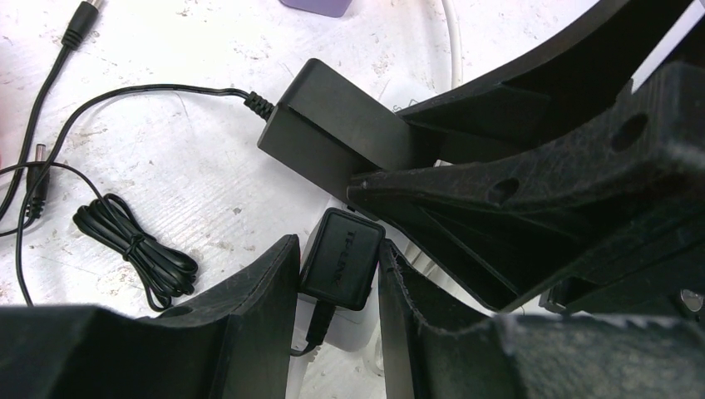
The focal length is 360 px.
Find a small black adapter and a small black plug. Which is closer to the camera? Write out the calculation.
Small black adapter: pixel (341, 261), depth: about 13.6 cm
Small black plug: pixel (84, 18), depth: about 18.8 cm
Compare the depths: 13.6 < 18.8
Closer to the camera: small black adapter
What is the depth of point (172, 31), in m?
0.209
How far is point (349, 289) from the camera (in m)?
0.134
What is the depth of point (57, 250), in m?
0.172
